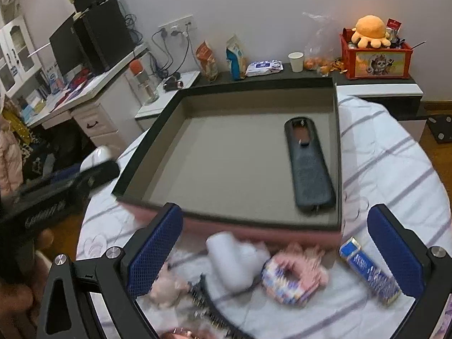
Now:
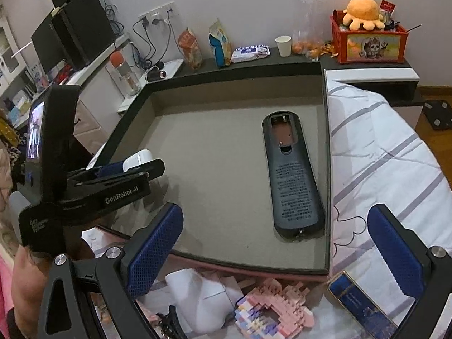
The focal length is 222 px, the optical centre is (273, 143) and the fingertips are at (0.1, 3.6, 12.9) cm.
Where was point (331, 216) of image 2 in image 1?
[341, 196]
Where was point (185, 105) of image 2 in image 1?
[211, 111]
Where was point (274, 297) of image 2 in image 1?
[296, 257]
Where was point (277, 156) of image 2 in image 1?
[297, 151]
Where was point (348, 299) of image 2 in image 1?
[356, 261]
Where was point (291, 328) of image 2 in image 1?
[310, 283]
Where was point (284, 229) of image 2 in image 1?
[303, 205]
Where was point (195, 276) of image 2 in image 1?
[232, 238]
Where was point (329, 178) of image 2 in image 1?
[340, 168]
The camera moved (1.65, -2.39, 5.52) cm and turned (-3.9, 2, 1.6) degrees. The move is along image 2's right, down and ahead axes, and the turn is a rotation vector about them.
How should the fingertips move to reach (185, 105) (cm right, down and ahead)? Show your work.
In image 1: (211, 111)
Lens distortion: too large to triangulate
Depth by eye ≈ 32.9 cm
Right of the camera ≈ -14.0 cm
Down from the camera ≈ -5.9 cm
From the fingertips = (right, down, depth) - fingertips = (-14.0, -5.9, 32.9) - (0.1, 3.6, 12.9) = (-14.1, -9.5, 20.0) cm
Between the fingers? no
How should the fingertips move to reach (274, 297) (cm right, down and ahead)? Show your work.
In image 1: (296, 257)
Lens distortion: too large to triangulate
Depth by eye ≈ 13.6 cm
Right of the camera ≈ 0.0 cm
Down from the camera ≈ 11.5 cm
From the fingertips = (right, down, depth) - fingertips = (0.0, 11.5, 13.6) - (0.1, 3.6, 12.9) = (-0.1, 7.9, 0.7) cm
Between the fingers? no
